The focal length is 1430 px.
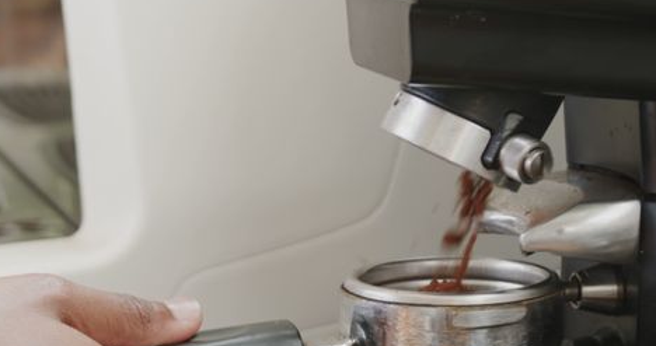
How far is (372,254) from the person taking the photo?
0.63 metres

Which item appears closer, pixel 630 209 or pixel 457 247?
pixel 630 209

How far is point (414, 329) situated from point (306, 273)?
0.56 ft

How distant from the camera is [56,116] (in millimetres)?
714

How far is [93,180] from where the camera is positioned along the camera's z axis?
2.02 feet

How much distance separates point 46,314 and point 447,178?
0.24 meters

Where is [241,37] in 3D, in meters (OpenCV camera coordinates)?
(-0.04, -0.06, 0.62)

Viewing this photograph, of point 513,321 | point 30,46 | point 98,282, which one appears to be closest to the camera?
point 513,321

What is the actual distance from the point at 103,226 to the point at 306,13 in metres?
0.13

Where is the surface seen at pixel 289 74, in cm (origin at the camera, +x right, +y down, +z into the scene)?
(-2, -4, 62)

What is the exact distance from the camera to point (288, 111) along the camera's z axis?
621 millimetres

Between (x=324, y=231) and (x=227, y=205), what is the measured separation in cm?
5

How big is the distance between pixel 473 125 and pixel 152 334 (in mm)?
127

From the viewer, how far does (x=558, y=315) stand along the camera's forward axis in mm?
482

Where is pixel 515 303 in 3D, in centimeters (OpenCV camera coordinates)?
(6, 4, 46)

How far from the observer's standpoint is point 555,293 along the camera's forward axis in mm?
480

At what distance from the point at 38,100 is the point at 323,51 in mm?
209

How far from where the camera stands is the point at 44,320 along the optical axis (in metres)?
0.45

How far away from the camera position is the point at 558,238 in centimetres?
49

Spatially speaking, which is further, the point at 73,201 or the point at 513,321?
the point at 73,201

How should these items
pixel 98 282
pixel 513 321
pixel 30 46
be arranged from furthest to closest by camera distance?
1. pixel 30 46
2. pixel 98 282
3. pixel 513 321

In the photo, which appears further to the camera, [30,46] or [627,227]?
[30,46]

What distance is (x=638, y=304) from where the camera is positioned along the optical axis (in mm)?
495
